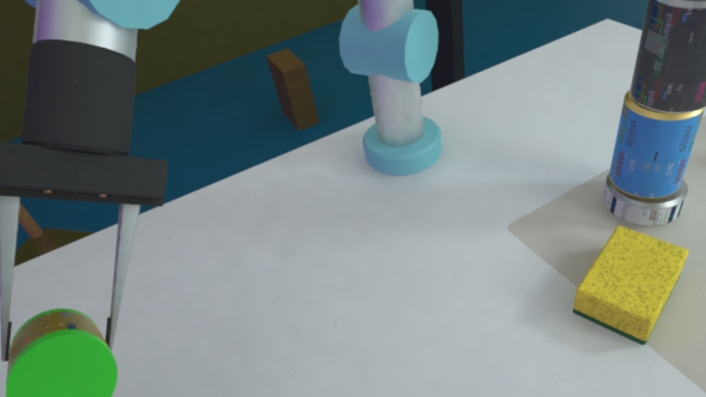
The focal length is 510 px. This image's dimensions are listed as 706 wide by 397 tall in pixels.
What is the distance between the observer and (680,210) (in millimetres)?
565

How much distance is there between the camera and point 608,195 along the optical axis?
1.928 feet

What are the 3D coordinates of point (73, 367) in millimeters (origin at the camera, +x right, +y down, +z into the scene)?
(-177, 108, 332)

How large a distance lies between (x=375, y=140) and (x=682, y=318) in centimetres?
43.0

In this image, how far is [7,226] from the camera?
36.2 cm

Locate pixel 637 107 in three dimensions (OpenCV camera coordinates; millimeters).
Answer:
(287, -92, 506)

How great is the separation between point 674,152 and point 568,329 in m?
0.212

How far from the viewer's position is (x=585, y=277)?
492 mm

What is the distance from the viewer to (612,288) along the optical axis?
1.565ft

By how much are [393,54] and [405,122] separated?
0.358ft

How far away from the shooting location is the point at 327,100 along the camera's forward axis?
2.522 m

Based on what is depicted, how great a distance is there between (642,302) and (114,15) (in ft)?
1.629

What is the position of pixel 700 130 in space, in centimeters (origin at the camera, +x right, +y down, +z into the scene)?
(47.6, -9.4, 68.5)

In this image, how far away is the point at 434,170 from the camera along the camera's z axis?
71.7 centimetres

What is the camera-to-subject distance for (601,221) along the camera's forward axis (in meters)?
0.591

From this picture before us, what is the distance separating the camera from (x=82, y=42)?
36.1 centimetres

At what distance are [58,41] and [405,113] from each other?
0.420 m

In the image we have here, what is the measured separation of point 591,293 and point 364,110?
6.525ft
